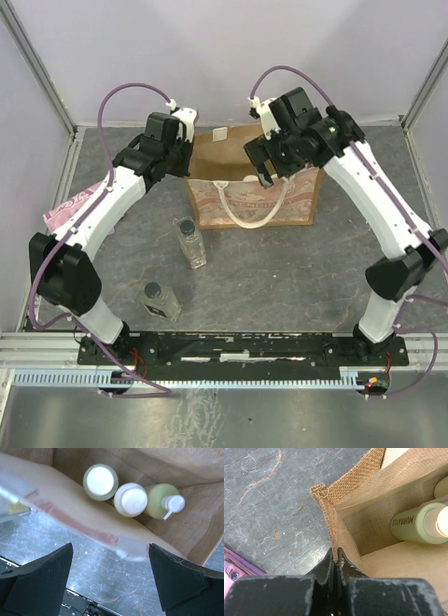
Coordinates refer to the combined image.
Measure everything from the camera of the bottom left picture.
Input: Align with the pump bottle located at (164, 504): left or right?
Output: right
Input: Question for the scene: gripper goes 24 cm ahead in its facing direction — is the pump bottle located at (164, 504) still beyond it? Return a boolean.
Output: False
